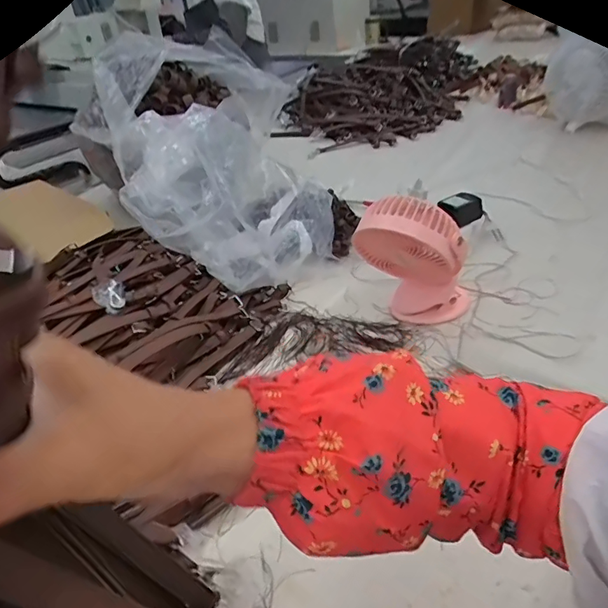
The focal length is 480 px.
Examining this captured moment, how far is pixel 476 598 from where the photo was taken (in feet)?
1.314

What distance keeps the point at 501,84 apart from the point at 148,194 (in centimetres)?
91.1

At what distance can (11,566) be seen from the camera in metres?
0.166

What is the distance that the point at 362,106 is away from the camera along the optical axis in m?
1.251

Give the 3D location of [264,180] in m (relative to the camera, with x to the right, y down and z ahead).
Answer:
(-0.067, -0.211, 0.817)

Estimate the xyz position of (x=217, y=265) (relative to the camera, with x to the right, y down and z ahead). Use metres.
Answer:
(-0.135, -0.060, 0.741)

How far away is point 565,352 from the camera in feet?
1.942

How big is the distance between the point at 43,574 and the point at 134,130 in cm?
75.6

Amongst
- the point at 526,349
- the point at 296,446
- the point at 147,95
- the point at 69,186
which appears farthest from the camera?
the point at 69,186

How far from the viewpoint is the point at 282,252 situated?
2.464ft

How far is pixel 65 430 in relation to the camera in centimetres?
17.1

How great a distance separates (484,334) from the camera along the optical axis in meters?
0.638

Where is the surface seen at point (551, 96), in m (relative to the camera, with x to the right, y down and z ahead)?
(0.516, -0.434, 0.996)

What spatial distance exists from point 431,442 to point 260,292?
0.528m

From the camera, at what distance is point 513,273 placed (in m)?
0.720

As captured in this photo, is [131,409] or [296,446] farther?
[296,446]

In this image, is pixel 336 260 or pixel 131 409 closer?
pixel 131 409

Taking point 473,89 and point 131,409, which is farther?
point 473,89

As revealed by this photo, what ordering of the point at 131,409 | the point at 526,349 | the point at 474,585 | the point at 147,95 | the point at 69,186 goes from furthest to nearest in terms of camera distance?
the point at 69,186, the point at 147,95, the point at 526,349, the point at 474,585, the point at 131,409

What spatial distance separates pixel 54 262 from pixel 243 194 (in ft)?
1.110

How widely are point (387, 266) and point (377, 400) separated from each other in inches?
17.90

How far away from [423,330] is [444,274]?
0.087 metres

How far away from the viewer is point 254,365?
654 mm
